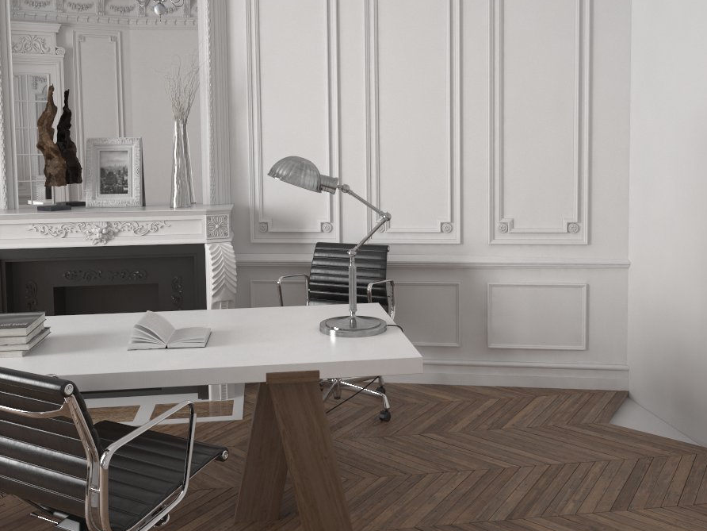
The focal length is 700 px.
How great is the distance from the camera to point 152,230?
4.08 m

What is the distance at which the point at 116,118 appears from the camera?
4.31 m

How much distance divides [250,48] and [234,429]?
230 centimetres

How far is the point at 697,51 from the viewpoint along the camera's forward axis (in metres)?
3.43

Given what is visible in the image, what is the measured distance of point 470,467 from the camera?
3.34m

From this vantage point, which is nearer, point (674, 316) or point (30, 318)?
point (30, 318)

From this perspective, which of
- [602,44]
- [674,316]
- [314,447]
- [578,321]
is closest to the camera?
[314,447]

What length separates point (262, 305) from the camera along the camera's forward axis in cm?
459

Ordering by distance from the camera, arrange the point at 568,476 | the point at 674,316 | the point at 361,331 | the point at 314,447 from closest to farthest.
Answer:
the point at 314,447
the point at 361,331
the point at 568,476
the point at 674,316

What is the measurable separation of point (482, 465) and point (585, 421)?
2.75 ft

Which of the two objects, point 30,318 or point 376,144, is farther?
point 376,144

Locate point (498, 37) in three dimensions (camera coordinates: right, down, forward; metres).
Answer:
(0.87, -1.37, 4.13)

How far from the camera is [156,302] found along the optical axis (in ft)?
14.8

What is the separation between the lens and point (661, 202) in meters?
3.85

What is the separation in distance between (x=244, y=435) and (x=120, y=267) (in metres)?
1.29

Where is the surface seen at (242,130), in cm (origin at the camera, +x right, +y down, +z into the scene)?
(-72, -86, 444)

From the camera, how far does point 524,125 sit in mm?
4194

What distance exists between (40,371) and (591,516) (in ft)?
7.07

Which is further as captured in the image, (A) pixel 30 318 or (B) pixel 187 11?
(B) pixel 187 11

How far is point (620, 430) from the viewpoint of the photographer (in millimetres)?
3744

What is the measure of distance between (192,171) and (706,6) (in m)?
3.03

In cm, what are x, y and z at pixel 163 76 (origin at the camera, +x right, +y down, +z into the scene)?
(-119, -118, 431)

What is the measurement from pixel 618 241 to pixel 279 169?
96.5 inches
